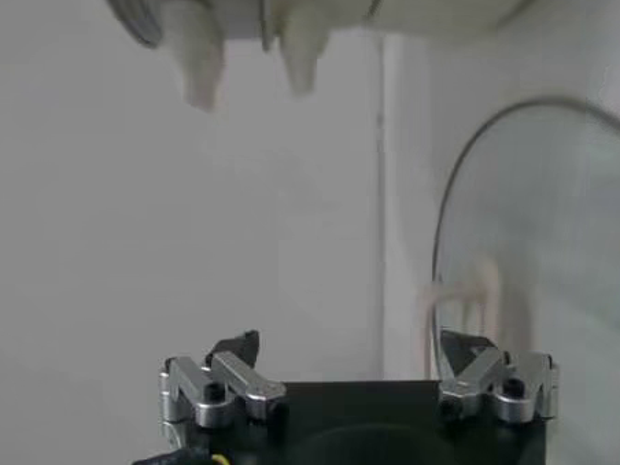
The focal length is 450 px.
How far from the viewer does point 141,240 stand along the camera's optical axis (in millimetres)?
581

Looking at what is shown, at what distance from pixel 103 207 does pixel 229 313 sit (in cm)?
20.9

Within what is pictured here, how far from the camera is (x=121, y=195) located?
1.858 ft

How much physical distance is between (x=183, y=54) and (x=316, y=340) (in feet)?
1.60

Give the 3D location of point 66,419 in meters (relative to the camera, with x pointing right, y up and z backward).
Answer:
(-0.330, -0.253, -0.618)

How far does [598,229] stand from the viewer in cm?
20.9

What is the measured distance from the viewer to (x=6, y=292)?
0.57 meters

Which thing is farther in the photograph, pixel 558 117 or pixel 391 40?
pixel 391 40

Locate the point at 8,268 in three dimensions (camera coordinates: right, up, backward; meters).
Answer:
(-0.373, -0.044, -0.568)

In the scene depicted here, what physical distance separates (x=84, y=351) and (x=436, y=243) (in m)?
0.48

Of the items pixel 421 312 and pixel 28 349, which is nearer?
pixel 421 312

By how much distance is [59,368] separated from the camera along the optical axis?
23.72 inches

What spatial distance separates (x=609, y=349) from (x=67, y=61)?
589mm

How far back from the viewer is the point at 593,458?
22.0 cm

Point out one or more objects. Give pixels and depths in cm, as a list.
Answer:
- cover (598, 292): 21.1 cm

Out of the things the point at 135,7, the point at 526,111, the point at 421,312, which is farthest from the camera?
the point at 421,312

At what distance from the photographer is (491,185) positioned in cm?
30.8

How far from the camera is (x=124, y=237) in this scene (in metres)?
0.58
